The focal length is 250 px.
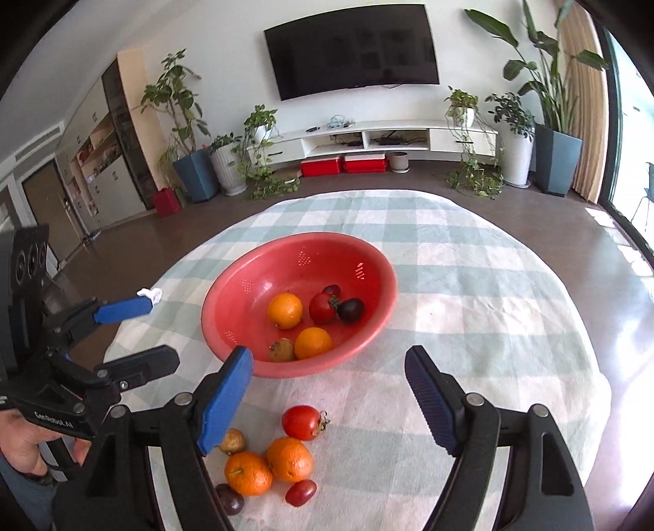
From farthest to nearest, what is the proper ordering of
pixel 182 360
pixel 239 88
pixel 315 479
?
pixel 239 88, pixel 182 360, pixel 315 479

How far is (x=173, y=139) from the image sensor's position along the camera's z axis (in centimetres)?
205.1

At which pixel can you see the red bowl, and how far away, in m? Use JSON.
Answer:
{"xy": [245, 286], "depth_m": 0.291}

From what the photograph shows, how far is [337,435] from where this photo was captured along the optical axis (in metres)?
0.180

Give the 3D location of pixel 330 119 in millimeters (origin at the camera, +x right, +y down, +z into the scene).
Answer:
(18, -1416, 1828)

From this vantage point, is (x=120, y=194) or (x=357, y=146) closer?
(x=357, y=146)

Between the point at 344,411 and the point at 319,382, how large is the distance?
38 millimetres

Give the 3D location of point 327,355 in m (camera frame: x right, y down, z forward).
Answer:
(0.000, 0.051, 0.175)

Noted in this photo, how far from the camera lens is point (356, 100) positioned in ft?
5.441

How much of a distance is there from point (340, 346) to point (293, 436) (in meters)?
0.082

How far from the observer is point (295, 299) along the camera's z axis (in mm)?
262

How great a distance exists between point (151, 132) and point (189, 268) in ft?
9.774

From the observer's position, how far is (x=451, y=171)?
1729 mm

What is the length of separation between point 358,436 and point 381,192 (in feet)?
1.509

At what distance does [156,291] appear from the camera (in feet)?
1.161

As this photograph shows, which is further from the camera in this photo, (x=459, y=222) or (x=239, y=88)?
(x=239, y=88)

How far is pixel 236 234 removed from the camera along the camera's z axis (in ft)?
1.545

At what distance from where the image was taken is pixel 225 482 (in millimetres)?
154
